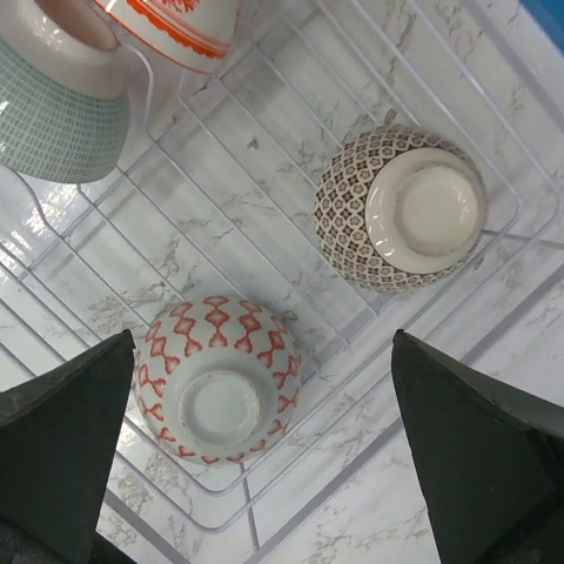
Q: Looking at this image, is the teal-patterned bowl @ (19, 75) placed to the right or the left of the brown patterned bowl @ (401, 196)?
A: left
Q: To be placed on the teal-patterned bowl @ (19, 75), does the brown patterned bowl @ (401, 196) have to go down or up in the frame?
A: up
